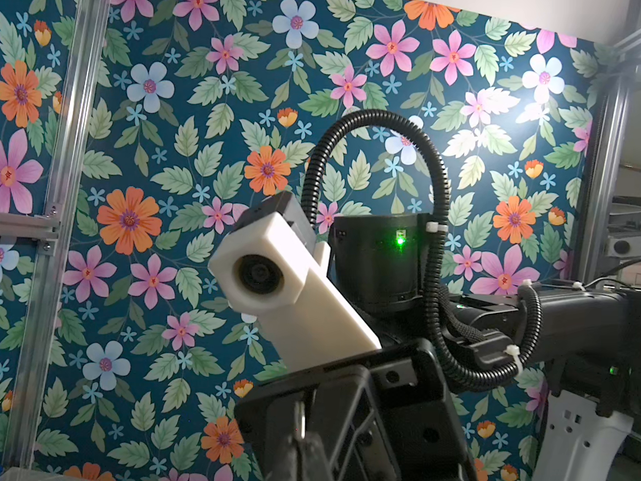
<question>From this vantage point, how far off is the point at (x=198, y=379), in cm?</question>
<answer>63.6 cm</answer>
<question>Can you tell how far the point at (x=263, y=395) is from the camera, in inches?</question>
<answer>6.3 in</answer>
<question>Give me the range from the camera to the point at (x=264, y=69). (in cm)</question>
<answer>65.4 cm</answer>
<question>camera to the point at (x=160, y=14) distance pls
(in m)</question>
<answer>0.640 m</answer>
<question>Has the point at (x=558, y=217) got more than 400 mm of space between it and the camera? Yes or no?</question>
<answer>Yes</answer>
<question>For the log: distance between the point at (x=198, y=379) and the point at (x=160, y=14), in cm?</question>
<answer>64.2 cm</answer>
